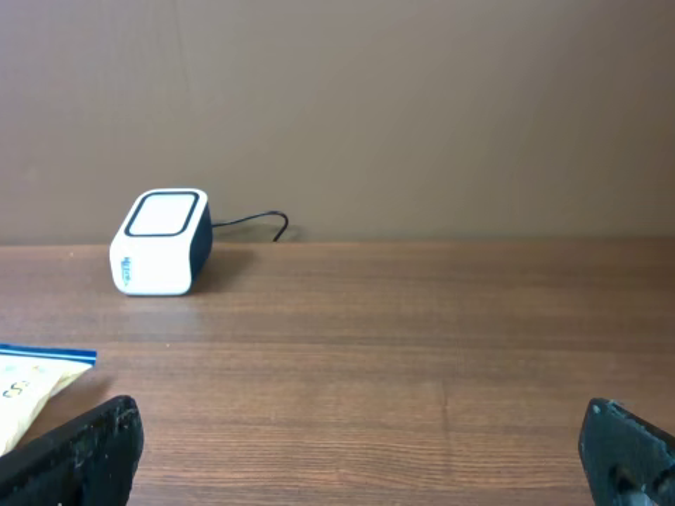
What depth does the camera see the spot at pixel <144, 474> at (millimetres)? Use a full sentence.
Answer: Seen from the camera, the spot at pixel <144, 474> lies at a depth of 303 millimetres.
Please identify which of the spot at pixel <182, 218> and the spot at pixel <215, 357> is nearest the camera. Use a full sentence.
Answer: Between the spot at pixel <182, 218> and the spot at pixel <215, 357>, the one more in the foreground is the spot at pixel <215, 357>.
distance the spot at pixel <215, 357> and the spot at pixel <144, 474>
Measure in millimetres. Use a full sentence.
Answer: A string stretched from the spot at pixel <215, 357> to the spot at pixel <144, 474> would measure 121 millimetres.
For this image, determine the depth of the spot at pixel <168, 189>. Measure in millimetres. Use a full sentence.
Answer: The camera sees the spot at pixel <168, 189> at a depth of 629 millimetres.
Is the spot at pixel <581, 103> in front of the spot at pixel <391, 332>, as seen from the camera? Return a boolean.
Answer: False
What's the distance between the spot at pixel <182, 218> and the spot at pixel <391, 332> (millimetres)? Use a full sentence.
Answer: The distance separating the spot at pixel <182, 218> and the spot at pixel <391, 332> is roughly 273 millimetres.
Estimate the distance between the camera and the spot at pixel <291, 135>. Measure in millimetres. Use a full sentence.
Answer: The distance between the lens and the spot at pixel <291, 135> is 589 millimetres.
